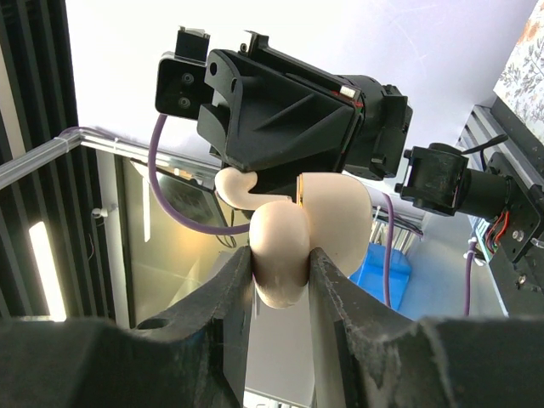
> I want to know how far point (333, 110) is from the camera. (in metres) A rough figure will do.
0.20
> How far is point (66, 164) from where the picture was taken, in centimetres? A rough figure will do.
266
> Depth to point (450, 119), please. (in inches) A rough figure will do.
29
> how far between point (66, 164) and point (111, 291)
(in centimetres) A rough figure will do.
159
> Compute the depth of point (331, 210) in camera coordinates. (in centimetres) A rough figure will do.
14
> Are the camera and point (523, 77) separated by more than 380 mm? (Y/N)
Y
